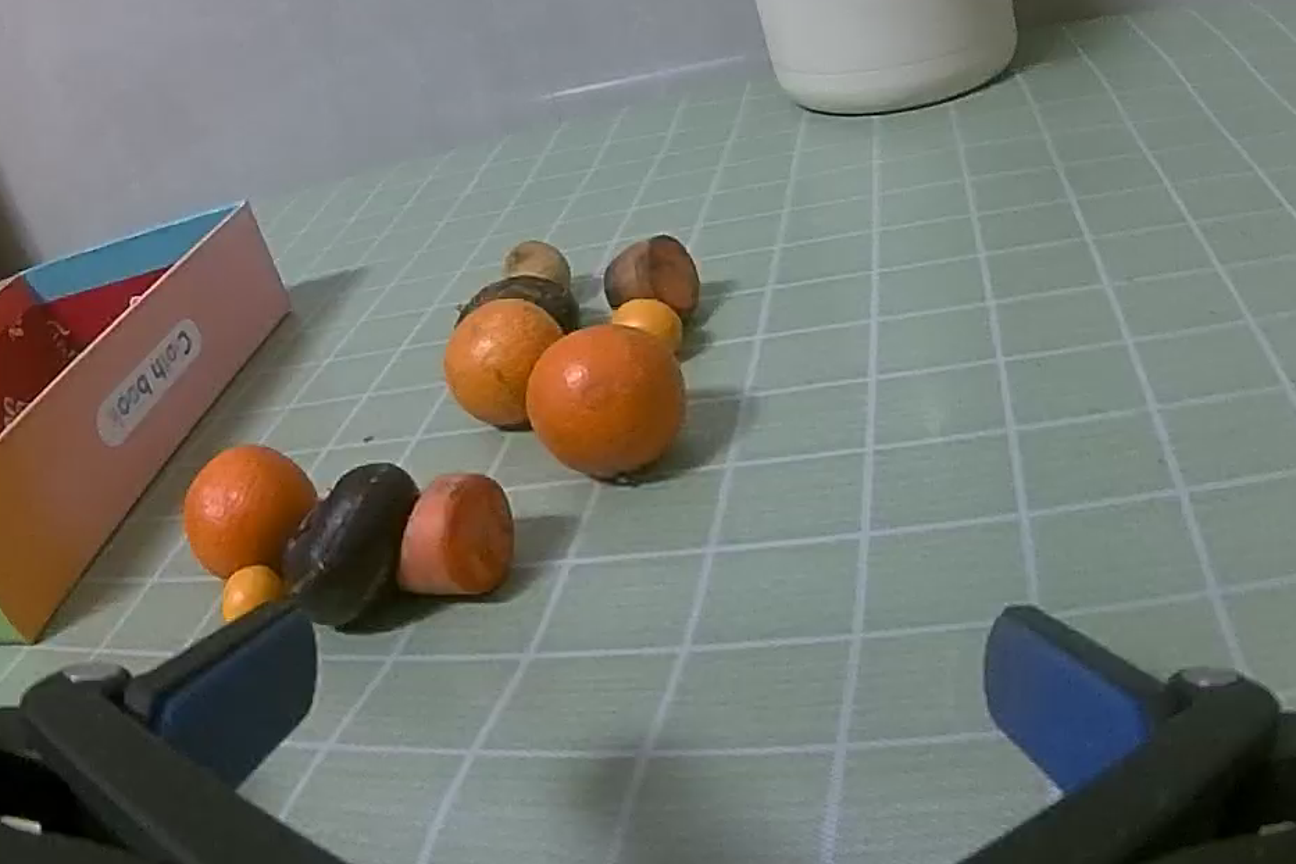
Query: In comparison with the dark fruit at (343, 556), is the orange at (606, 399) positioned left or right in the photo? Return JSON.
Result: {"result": "right"}
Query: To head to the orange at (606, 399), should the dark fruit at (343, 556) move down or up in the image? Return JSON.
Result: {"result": "up"}
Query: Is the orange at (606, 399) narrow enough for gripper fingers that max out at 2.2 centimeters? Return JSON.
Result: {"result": false}
